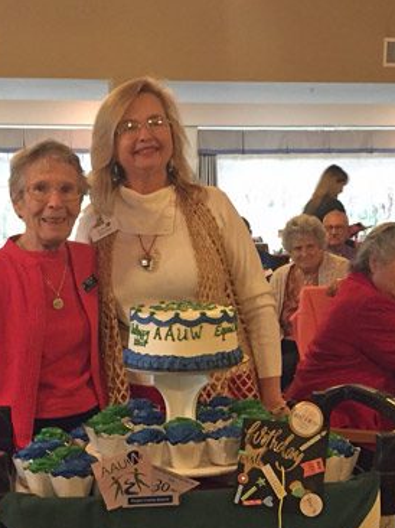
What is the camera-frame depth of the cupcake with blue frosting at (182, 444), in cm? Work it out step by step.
Opposite edges: (183, 417), (183, 470)
True size across the view: about 8.5 cm
Size in the image = 470 - 417 = 53 px
Focal length: about 800 px
Depth = focal length * true size / size in the image = 800 * 8.5 / 53 = 128.3 cm
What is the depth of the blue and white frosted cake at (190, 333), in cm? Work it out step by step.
Opposite edges: (123, 348), (243, 350)
True size across the view: about 20.2 cm
Size in the image = sqrt((243 - 123)^2 + (350 - 348)^2) = 120 px
Depth = focal length * true size / size in the image = 800 * 20.2 / 120 = 134.7 cm
